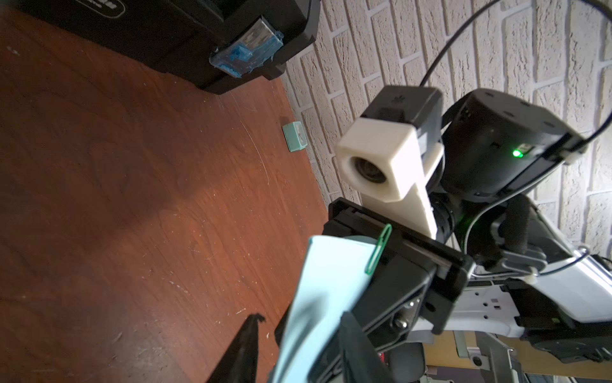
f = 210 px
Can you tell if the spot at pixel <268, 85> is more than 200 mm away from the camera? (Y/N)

Y

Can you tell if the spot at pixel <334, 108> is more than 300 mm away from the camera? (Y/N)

Y

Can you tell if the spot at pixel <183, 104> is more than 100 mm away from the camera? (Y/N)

Y

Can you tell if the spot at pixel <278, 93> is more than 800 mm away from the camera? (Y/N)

N

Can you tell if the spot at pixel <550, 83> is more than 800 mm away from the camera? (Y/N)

N

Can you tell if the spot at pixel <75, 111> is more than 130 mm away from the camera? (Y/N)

Y

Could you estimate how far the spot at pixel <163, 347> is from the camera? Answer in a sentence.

The distance from the camera to the spot at pixel <163, 347> is 194 mm.

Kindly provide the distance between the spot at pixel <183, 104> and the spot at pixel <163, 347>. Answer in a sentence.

The spot at pixel <163, 347> lies at a distance from the spot at pixel <183, 104> of about 245 mm.

